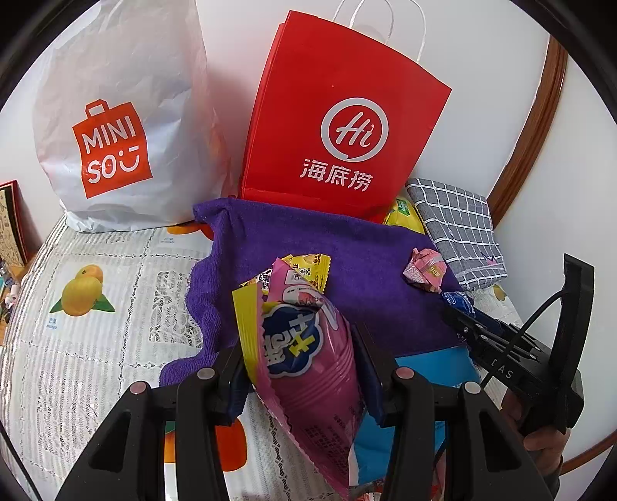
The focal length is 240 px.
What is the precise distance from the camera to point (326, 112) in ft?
0.709

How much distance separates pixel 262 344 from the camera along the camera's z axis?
0.083 metres

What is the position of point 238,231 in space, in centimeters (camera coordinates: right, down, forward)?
(-7.7, -4.2, 26.6)

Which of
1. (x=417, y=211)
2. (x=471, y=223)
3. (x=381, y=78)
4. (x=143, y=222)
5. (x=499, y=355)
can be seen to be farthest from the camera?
(x=471, y=223)

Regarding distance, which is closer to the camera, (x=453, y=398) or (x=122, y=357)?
(x=453, y=398)

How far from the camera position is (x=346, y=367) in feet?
0.288

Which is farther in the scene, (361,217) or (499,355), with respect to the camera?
(361,217)

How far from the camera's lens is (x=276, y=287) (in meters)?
0.102

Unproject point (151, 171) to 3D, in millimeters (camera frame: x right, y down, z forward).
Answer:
(-152, -95, 185)

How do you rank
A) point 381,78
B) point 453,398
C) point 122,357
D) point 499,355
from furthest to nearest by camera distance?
point 381,78, point 122,357, point 499,355, point 453,398

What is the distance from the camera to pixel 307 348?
85mm

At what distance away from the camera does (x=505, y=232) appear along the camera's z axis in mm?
524

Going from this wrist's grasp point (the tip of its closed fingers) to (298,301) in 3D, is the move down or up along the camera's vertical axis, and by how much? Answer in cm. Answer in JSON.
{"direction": "up", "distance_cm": 2.1}

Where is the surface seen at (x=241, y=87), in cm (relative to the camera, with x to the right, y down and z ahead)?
(-8.9, -25.7, 25.7)

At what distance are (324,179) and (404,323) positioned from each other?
20.4cm

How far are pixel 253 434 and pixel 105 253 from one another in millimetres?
243

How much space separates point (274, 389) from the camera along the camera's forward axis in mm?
80

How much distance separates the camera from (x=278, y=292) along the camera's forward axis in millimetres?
100

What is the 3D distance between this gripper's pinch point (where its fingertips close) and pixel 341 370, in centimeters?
4.8

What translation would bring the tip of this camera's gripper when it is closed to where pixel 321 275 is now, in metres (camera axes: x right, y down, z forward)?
(0.014, -0.028, 0.064)

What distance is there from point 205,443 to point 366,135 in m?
0.301

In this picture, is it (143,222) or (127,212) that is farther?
(143,222)

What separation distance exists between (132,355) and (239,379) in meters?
0.142

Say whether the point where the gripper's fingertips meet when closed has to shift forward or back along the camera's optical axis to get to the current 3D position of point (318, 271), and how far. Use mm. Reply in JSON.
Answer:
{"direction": "forward", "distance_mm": 63}

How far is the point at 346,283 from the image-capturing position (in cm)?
27.9

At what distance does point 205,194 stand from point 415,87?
11.23 inches
